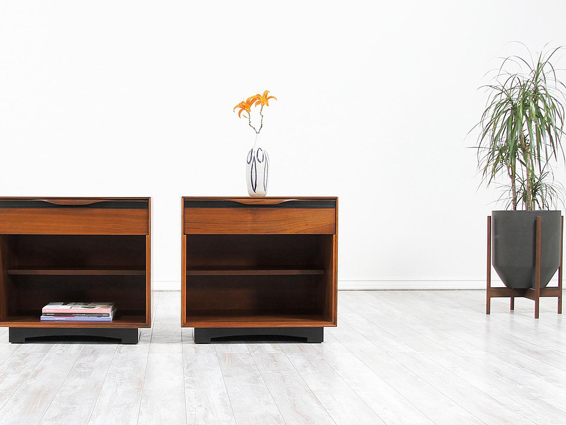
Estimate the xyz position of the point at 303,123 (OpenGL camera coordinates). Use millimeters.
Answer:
(155, 668, -4448)

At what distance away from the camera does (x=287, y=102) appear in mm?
4428

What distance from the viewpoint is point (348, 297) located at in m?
4.21

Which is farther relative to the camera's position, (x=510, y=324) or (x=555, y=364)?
(x=510, y=324)

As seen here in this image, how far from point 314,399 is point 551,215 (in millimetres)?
2224

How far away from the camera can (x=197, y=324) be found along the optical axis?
8.78 feet

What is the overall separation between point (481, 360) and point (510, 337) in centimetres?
53

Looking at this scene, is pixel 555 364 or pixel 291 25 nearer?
pixel 555 364

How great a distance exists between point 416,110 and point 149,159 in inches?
80.9

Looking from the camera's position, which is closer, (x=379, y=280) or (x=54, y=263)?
(x=54, y=263)

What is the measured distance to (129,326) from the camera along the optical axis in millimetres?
2653

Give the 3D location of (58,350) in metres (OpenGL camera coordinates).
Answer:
(-0.98, -0.60, -2.55)

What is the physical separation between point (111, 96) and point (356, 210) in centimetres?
200

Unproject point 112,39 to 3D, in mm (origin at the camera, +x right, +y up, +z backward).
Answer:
(-1241, 1262, -4268)

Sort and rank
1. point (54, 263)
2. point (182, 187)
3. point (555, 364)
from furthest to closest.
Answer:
point (182, 187) → point (54, 263) → point (555, 364)

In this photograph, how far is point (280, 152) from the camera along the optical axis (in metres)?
4.43

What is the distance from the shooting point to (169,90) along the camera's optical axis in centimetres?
432

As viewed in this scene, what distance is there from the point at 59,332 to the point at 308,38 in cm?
284

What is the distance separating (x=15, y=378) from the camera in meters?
2.11

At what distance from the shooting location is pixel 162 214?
14.2 ft

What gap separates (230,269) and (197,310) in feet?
0.92

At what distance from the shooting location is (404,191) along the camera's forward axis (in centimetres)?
456

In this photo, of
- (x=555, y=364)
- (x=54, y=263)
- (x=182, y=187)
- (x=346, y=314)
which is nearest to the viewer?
(x=555, y=364)
